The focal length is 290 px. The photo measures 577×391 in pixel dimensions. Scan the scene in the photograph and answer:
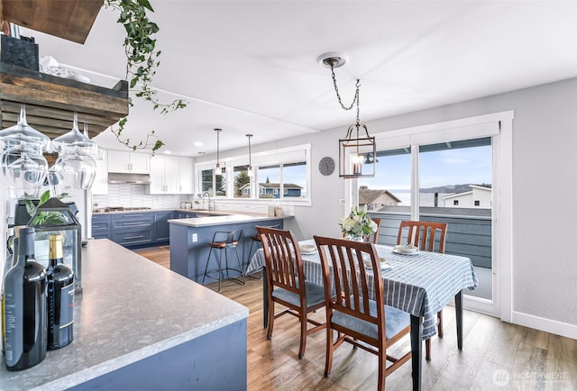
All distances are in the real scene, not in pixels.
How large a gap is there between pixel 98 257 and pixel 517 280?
365cm

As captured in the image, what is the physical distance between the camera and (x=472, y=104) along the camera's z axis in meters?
3.14

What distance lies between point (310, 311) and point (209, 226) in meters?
2.37

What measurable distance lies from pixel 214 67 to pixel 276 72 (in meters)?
0.51

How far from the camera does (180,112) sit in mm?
3572

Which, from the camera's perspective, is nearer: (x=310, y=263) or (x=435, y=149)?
(x=310, y=263)

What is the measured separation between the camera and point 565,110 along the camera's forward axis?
2.62 metres

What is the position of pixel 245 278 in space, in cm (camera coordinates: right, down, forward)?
(-65, 127, 441)

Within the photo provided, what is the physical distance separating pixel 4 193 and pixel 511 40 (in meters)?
2.74

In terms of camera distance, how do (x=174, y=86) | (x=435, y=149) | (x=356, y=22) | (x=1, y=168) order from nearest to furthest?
(x=1, y=168)
(x=356, y=22)
(x=174, y=86)
(x=435, y=149)

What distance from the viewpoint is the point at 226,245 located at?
3953 millimetres

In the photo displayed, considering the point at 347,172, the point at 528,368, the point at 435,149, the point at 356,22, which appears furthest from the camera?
the point at 347,172

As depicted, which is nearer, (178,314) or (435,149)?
(178,314)

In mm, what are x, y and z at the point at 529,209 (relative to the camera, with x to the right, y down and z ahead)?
(2332, 135, 2797)

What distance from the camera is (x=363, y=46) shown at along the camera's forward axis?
6.58ft

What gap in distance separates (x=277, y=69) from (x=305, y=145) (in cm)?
249

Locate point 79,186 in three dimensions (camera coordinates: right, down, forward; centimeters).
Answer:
(-71, -3, 99)

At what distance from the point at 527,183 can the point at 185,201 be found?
726 centimetres

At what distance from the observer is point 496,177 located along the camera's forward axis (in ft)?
10.1

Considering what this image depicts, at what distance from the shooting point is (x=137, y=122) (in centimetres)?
395

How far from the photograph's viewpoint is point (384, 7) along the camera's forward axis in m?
1.60

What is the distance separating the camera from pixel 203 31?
5.97ft
